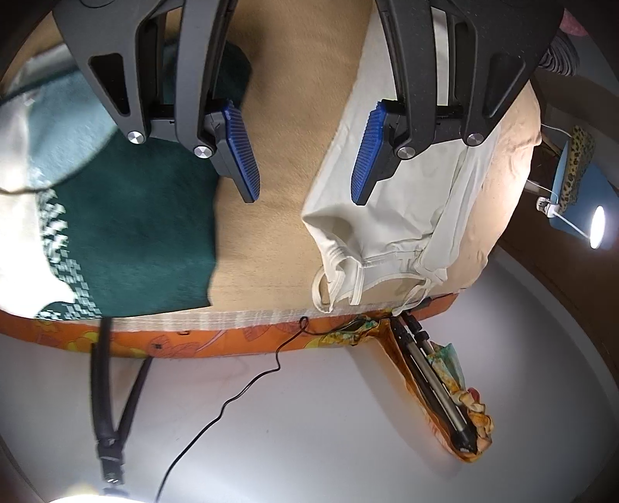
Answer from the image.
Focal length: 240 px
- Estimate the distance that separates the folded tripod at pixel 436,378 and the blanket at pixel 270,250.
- Roughly 0.332 m in a straight line.
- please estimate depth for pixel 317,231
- 0.210 m from the camera.
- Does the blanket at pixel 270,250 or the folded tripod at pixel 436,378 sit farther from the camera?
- The folded tripod sits farther back.
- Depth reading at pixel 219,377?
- It's roughly 0.289 m from the lens.
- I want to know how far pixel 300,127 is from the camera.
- About 0.172 m from the camera.
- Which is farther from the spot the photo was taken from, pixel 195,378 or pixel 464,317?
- Pixel 464,317 lies farther out.
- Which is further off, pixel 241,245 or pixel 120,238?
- Pixel 241,245 is the farther one.
